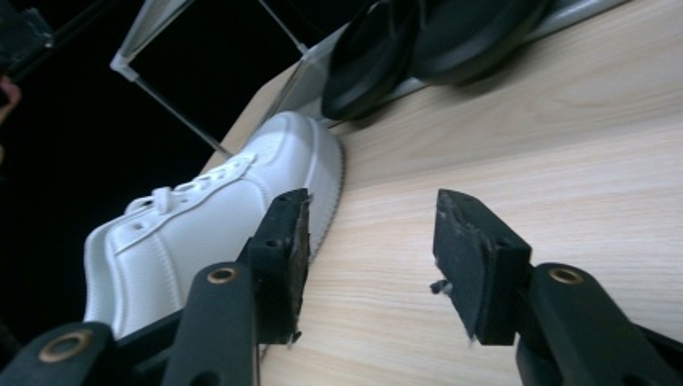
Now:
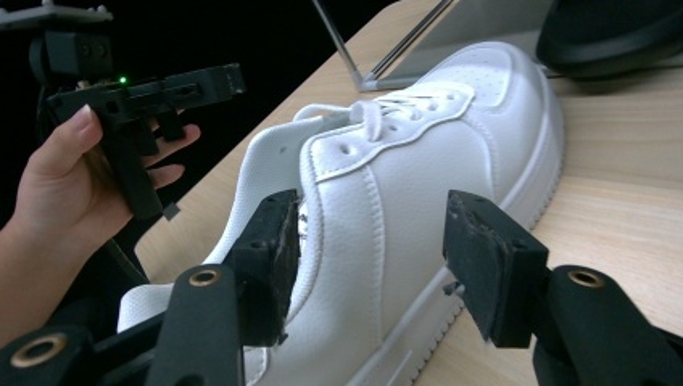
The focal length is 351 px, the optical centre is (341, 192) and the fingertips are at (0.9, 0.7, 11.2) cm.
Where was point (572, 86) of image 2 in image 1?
[351, 126]
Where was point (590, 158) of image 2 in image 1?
[358, 174]
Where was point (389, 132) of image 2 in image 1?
[179, 204]
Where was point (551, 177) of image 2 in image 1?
[329, 197]
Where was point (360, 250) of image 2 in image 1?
[155, 289]
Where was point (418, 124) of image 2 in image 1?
[205, 192]
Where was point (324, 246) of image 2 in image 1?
[128, 295]
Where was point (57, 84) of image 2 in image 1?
out of view
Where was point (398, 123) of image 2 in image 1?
[190, 195]
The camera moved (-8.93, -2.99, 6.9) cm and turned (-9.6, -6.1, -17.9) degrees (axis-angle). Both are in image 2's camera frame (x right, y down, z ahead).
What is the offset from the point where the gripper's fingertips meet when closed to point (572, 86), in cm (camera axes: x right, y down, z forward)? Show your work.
Same point in image 1: (351, 126)
Lens distortion: small
Corrected for the turn = (351, 126) rotated by (9.6, 6.1, 17.9) degrees = (420, 75)
Parallax in x = 420 - 572 = -152 px
Pixels from centre = 420 - 341 = 79 px
Depth = (focal length * move right - pixels from centre * move ahead) / parallax = (351 * (-8.93) - 79 * 6.9) / (-152) = (-3134.43 - 545.1) / (-152) = -3679.53 / (-152) = 24.2 cm
Right of the camera ~ 16.1 cm
Down from the camera ~ -7.5 cm
Offset = (right, down, depth) - fingertips = (16.1, -7.5, 24.2) - (0.9, 0.7, 11.2) = (15.2, -8.2, 13.0) cm
Would closing now pinch that exact spot? no
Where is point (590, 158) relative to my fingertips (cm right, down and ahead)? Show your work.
Same point in image 1: (358, 174)
Lens distortion: small
Corrected for the turn = (358, 174) rotated by (9.6, 6.1, 17.9) degrees = (410, 127)
Parallax in x = 410 - 590 = -180 px
Pixels from centre = 410 - 341 = 69 px
Depth = (focal length * move right - pixels from centre * move ahead) / parallax = (351 * (-8.93) - 69 * 6.9) / (-180) = (-3134.43 - 476.1) / (-180) = -3610.53 / (-180) = 20.1 cm
Right of the camera ~ 14.4 cm
Down from the camera ~ -2.0 cm
Offset = (right, down, depth) - fingertips = (14.4, -2.0, 20.1) - (0.9, 0.7, 11.2) = (13.5, -2.7, 8.9) cm
Would closing now pinch that exact spot? no
